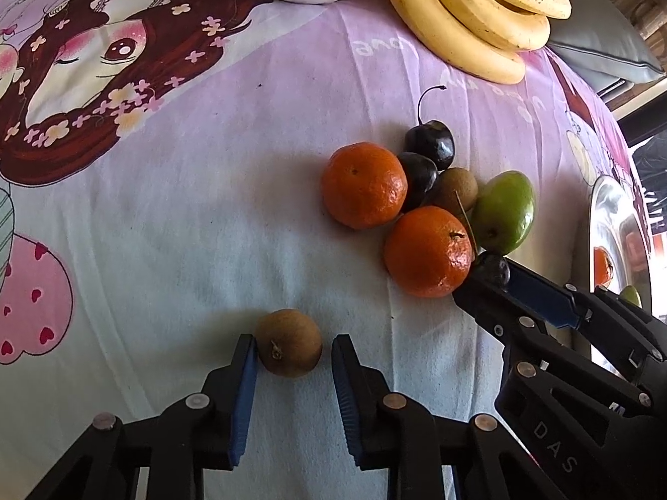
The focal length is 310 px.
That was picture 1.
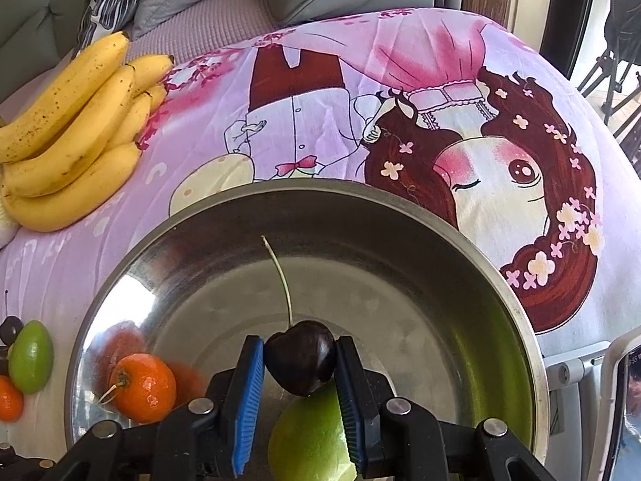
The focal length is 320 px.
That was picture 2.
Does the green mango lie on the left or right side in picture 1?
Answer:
Right
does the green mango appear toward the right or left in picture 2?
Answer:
Left
